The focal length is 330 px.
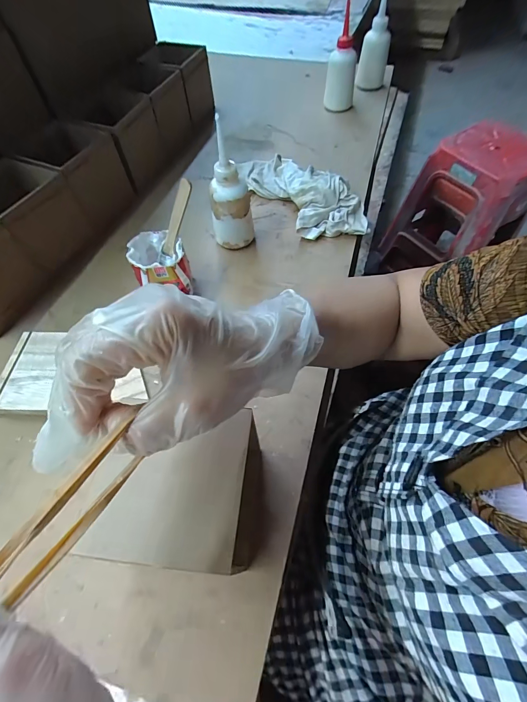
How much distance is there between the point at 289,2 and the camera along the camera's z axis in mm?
1375

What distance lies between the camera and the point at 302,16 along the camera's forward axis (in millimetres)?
1362

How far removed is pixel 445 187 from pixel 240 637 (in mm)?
1234

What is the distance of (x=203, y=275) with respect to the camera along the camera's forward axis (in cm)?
49.7

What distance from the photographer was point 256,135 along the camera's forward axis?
706mm

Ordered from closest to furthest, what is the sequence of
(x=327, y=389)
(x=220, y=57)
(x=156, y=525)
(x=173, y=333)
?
1. (x=173, y=333)
2. (x=156, y=525)
3. (x=327, y=389)
4. (x=220, y=57)

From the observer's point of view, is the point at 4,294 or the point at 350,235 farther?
the point at 350,235

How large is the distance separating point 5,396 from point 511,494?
1.526 feet

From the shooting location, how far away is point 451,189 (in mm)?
1046

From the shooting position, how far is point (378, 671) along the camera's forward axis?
0.294 meters

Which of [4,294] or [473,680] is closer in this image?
[473,680]

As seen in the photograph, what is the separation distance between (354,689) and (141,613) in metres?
0.217

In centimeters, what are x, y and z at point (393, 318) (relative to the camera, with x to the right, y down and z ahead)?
(11.8, -3.0, 30.0)

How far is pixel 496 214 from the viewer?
0.994 m

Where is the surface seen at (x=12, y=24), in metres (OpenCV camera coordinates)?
(-0.329, -0.427, 0.433)

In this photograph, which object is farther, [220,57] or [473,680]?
[220,57]

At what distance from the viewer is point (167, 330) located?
142 millimetres

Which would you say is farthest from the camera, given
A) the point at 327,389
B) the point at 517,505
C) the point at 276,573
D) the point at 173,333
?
the point at 327,389

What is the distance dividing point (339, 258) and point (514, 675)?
45.9 cm

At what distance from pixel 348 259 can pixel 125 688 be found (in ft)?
1.734

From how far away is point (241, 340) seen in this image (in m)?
0.169

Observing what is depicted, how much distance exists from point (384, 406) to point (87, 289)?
1.472 ft

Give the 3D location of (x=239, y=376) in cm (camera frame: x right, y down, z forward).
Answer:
(-1.2, 1.3, 16.5)
